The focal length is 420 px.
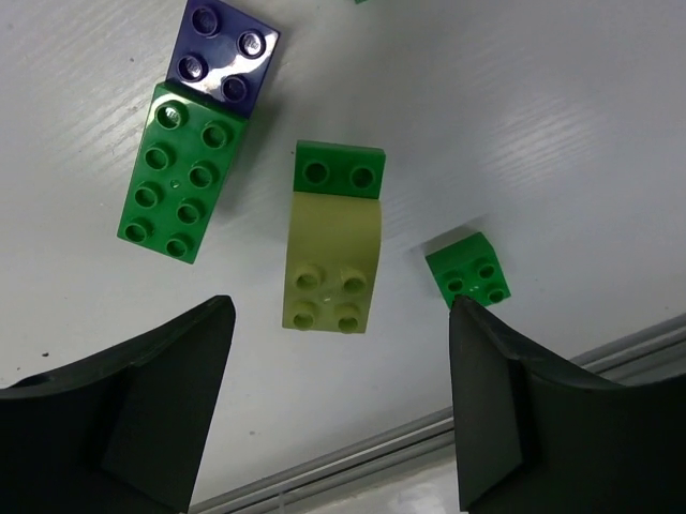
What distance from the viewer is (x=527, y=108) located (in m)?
0.185

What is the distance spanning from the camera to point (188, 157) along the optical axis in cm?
15.2

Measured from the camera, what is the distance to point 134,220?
0.529ft

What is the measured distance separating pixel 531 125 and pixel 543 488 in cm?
16.4

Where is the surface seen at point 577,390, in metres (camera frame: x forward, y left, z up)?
(0.061, -0.034, -0.019)

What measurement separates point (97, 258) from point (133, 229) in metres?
0.065

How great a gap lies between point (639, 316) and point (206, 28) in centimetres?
27.0

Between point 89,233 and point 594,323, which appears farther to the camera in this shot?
point 594,323

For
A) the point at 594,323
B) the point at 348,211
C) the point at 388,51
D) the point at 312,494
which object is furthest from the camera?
the point at 312,494

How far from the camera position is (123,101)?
176mm

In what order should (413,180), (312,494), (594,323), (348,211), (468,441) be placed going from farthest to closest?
(312,494), (594,323), (413,180), (348,211), (468,441)

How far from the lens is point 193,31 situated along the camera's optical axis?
0.462 feet

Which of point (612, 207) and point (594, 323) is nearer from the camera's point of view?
point (612, 207)

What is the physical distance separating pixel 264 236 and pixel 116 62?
0.095 m

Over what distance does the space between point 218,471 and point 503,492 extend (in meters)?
0.265

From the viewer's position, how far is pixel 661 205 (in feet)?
0.694

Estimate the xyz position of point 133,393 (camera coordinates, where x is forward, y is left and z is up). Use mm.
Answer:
(82, 41, -26)

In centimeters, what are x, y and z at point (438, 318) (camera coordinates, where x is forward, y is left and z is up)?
(24.0, -5.5, -3.3)

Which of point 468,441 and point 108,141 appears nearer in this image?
point 468,441

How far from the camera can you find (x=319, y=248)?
0.143 meters

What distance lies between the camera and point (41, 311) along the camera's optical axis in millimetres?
225

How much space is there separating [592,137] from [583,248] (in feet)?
0.197

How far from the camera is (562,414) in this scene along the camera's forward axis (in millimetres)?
65
